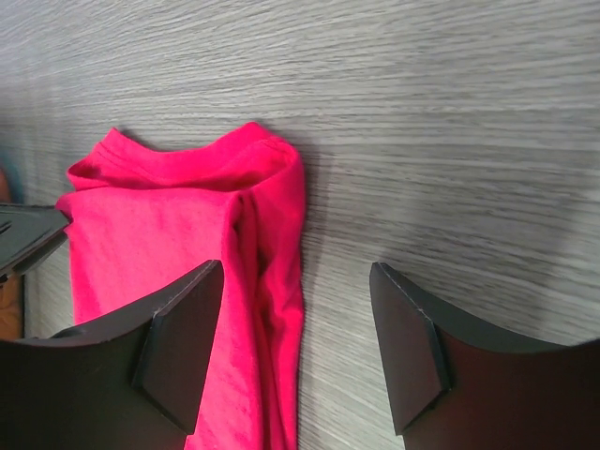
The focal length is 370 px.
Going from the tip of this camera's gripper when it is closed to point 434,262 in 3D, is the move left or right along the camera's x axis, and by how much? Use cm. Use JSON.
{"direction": "right", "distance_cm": 5.2}

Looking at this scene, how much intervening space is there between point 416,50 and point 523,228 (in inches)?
2.79

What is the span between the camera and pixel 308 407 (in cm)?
18.4

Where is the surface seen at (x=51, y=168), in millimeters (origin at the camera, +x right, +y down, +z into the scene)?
(-246, -55, 357)

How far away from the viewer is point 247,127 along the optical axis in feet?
0.582

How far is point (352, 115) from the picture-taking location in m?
0.148

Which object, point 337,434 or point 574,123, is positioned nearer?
point 574,123

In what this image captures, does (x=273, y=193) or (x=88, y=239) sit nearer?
(x=273, y=193)

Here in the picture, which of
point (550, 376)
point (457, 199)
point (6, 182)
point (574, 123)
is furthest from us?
point (6, 182)

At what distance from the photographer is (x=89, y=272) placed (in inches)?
10.93

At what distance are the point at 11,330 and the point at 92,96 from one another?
0.361 meters

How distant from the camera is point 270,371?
179mm

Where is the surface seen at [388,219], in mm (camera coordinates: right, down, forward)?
(34, -2, 144)

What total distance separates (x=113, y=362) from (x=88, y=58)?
298mm

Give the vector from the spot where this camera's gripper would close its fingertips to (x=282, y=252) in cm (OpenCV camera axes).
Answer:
(-0.6, -0.5, 1.6)

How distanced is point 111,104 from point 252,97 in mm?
148

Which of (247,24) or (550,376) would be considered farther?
(247,24)

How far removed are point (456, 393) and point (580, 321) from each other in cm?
7.0

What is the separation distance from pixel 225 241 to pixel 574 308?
0.414 feet

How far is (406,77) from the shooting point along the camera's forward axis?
5.21 inches

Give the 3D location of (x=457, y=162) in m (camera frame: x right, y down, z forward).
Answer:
(0.054, -0.021, 0.125)

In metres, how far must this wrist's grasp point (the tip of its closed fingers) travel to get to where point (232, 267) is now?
0.029

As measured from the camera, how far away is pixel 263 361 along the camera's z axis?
0.176 meters

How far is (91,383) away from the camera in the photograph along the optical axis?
57 mm

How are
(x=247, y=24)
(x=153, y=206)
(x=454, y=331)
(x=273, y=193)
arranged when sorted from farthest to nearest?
(x=153, y=206), (x=247, y=24), (x=273, y=193), (x=454, y=331)

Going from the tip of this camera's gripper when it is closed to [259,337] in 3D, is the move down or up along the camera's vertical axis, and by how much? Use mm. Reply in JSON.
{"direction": "down", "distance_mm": 36}

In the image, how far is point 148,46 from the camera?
229mm
